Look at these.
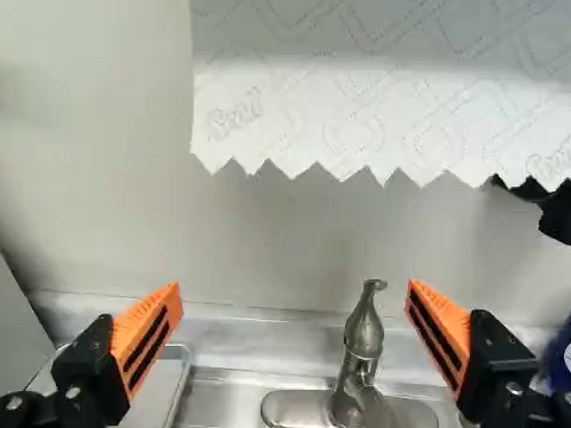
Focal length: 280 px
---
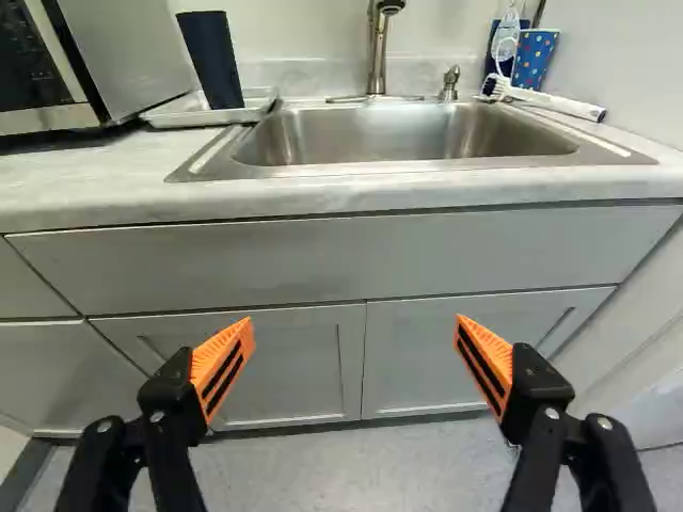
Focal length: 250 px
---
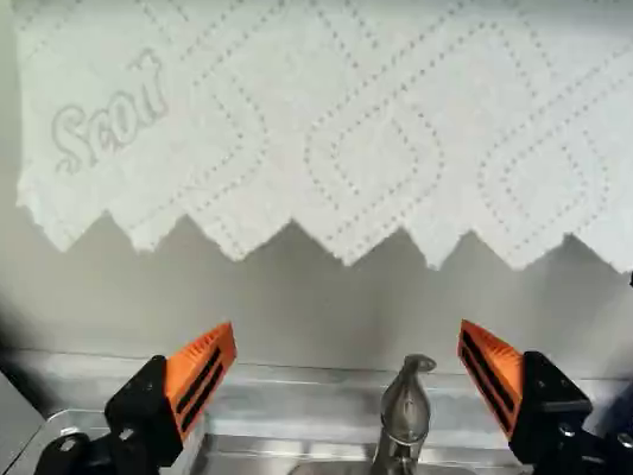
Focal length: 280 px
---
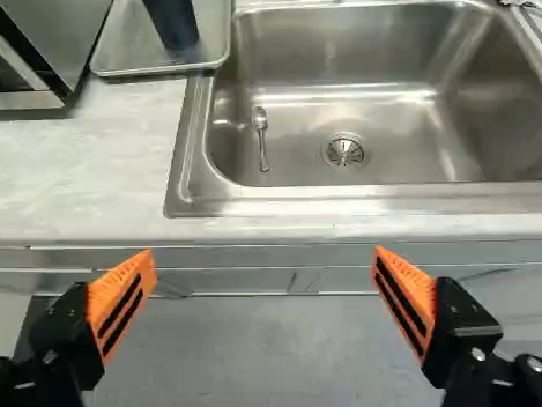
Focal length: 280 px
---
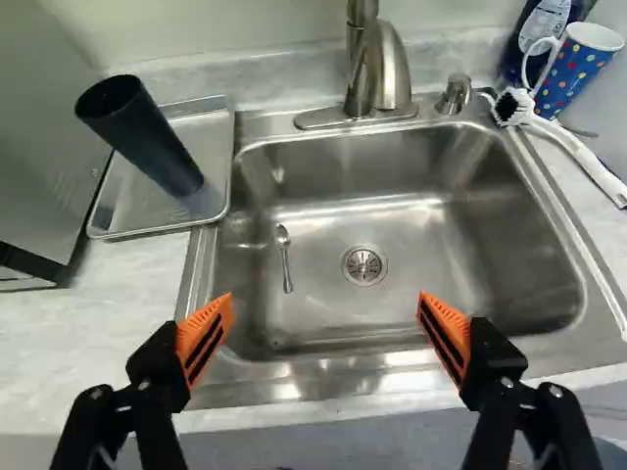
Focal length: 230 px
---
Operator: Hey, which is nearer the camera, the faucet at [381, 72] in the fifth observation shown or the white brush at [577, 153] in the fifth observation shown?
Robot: The faucet sits closer.
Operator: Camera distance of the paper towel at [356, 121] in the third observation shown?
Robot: The camera is 65 millimeters from the paper towel at [356, 121] in the third observation shown.
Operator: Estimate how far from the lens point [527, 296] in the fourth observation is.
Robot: About 691 millimeters.
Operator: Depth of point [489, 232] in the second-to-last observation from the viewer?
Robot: Depth: 347 millimeters.
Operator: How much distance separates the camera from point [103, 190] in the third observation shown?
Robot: That's 70 millimeters.
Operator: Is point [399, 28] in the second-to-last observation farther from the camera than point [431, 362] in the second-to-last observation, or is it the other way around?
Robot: Point [399, 28] in the second-to-last observation.
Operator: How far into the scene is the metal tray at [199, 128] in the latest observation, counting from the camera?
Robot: I'd say 502 millimeters.
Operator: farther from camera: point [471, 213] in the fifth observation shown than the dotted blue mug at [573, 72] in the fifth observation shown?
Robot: yep
